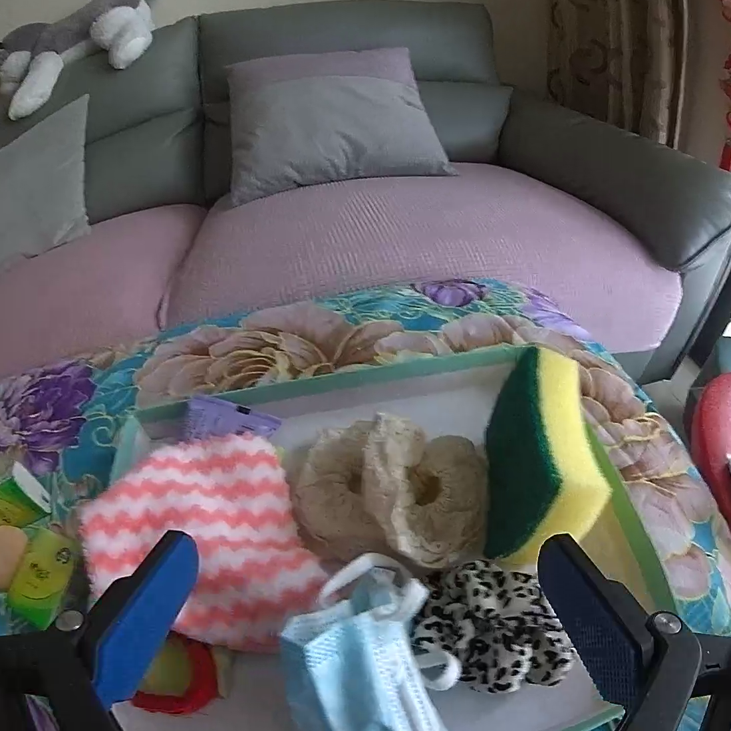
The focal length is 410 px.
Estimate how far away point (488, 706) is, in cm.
15.0
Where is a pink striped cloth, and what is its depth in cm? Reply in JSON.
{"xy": [218, 489], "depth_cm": 19.9}
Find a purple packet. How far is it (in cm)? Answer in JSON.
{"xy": [211, 417], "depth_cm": 24.4}
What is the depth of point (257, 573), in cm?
17.0
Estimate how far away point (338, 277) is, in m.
0.436
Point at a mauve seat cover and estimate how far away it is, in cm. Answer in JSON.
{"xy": [491, 222], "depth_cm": 50.8}
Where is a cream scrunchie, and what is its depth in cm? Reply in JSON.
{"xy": [374, 486], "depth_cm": 18.2}
